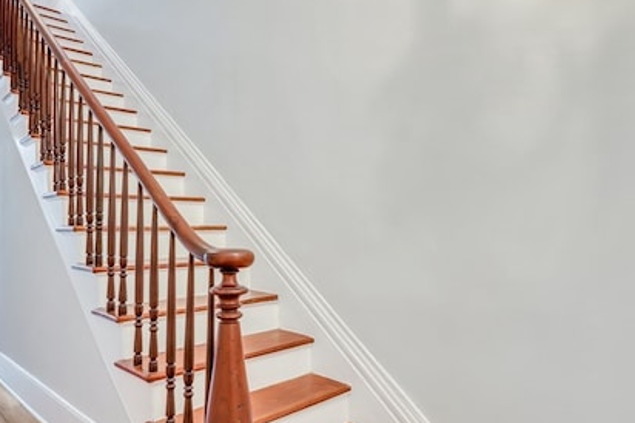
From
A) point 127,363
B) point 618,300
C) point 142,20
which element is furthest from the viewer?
point 142,20

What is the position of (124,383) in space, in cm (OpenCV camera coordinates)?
(-77, 69, 183)

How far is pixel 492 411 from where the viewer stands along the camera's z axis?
67.1 inches

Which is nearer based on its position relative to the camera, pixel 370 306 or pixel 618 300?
pixel 618 300

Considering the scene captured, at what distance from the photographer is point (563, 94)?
158 cm

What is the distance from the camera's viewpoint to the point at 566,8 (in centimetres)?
159

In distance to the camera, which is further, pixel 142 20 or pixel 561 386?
pixel 142 20

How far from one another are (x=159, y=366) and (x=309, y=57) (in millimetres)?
1623

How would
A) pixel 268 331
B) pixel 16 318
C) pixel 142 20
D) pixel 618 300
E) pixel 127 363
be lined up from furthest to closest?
pixel 142 20, pixel 16 318, pixel 268 331, pixel 127 363, pixel 618 300

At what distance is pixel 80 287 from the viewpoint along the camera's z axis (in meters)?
2.18

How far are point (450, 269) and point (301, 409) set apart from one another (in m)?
0.83

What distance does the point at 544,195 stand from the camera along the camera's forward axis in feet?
5.30

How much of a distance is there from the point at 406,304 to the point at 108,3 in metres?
3.68

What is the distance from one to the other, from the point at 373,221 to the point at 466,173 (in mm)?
478

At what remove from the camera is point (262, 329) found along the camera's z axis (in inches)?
94.0

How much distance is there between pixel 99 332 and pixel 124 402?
1.13 ft

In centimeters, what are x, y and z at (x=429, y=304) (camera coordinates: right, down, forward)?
(46, 38, 191)

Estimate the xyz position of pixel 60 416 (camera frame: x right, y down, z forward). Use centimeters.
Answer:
(-131, 105, 235)

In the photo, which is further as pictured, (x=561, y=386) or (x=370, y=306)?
(x=370, y=306)

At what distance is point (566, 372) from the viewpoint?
1.55 metres

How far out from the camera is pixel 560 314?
1.58 meters

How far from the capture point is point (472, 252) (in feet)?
5.87

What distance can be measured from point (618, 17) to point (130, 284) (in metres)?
2.19
